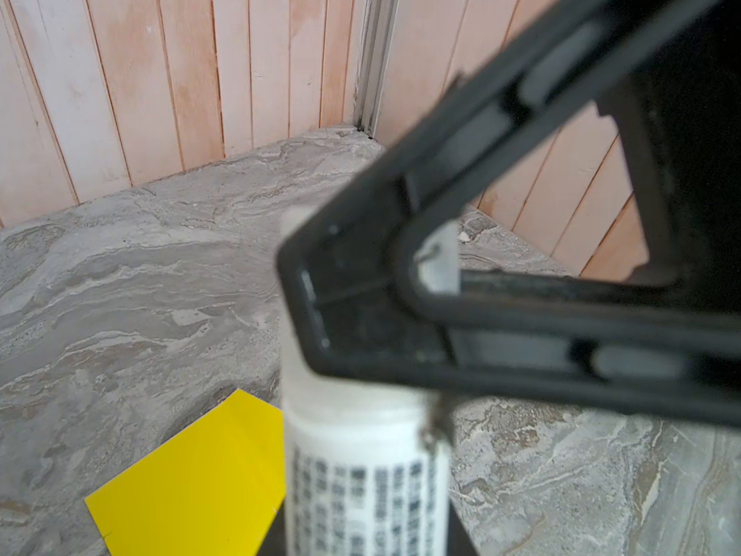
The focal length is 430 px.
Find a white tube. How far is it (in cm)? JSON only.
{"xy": [359, 468], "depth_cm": 5.6}
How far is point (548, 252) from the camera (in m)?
0.671
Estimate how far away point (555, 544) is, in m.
0.334
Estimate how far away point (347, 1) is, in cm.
66.2
